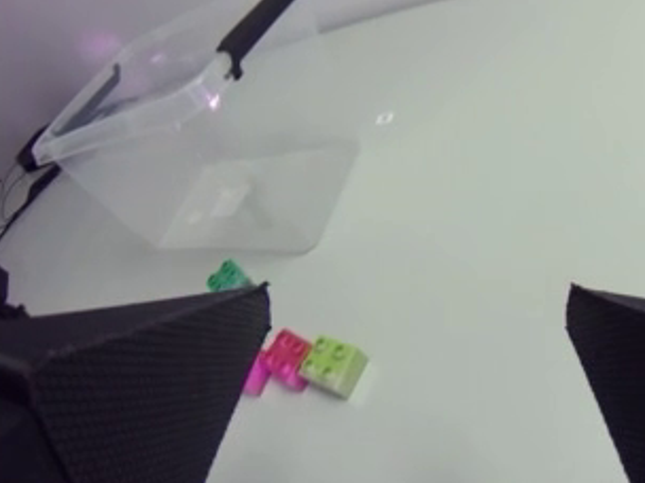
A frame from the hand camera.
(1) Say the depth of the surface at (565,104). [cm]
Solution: About 36.2 centimeters
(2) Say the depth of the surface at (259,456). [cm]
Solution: About 30.4 centimeters
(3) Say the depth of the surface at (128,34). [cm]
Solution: About 85.6 centimeters
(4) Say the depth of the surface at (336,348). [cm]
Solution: About 30.3 centimeters
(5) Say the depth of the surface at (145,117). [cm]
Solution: About 28.8 centimeters
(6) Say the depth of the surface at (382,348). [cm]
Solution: About 31.2 centimeters
